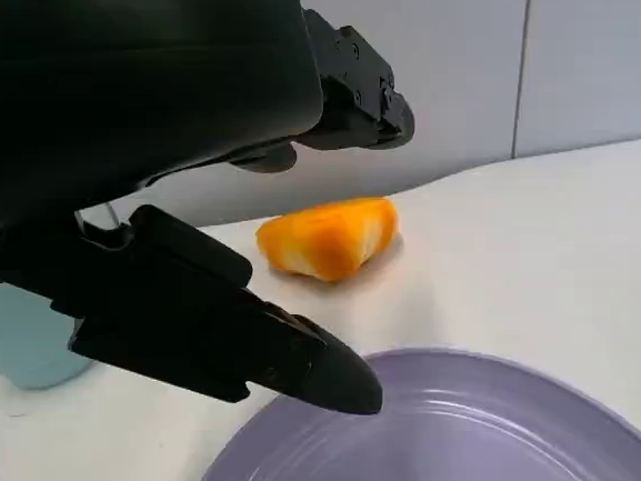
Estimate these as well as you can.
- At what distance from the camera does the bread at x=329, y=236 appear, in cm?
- 28.5 cm
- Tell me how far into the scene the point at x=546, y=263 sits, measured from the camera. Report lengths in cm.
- 29.5 cm
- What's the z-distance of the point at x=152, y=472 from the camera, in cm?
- 22.5 cm
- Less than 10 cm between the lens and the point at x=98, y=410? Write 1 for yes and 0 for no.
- 0
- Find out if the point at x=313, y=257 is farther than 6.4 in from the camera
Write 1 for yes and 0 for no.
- 1
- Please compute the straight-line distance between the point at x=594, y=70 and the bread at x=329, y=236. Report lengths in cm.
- 28.7 cm
